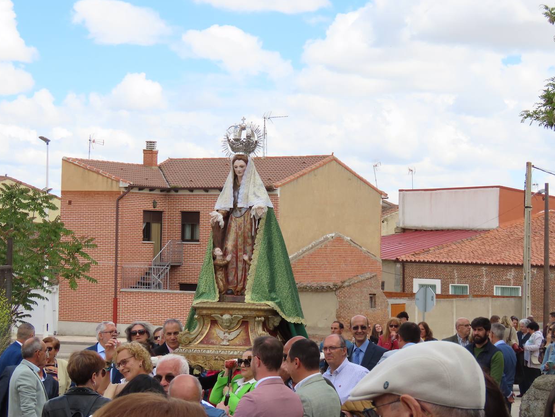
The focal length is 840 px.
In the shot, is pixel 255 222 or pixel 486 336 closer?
pixel 486 336

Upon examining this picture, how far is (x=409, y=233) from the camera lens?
46040mm

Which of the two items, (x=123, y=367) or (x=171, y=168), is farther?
(x=171, y=168)

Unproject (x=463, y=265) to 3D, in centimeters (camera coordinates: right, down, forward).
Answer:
(802, 245, 3618)

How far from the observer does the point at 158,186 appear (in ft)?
117

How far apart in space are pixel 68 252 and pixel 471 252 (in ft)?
62.3

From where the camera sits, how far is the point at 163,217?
36.3 meters

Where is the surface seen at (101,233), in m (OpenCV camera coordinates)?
(-7.27, 1.04, 34.69)

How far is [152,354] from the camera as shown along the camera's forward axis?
928cm

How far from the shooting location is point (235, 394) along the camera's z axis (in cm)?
627

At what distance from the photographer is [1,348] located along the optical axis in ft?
38.6

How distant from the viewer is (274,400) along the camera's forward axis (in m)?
5.30

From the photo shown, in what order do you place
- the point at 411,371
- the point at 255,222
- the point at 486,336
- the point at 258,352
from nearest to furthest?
the point at 411,371 < the point at 258,352 < the point at 486,336 < the point at 255,222

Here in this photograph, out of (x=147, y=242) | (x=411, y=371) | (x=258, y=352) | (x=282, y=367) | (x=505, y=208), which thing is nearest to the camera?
(x=411, y=371)

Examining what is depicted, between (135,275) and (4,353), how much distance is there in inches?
1061

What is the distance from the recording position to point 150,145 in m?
38.1

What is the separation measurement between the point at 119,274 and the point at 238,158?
24.9 meters

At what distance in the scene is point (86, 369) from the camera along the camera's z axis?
18.6 feet

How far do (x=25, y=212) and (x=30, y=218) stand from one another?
0.55 metres

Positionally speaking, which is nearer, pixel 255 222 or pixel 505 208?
pixel 255 222

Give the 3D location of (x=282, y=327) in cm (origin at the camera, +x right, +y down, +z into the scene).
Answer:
(6, 148, 1047)

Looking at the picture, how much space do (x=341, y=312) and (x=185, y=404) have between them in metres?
25.1

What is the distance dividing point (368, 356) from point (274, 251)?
2.22 meters
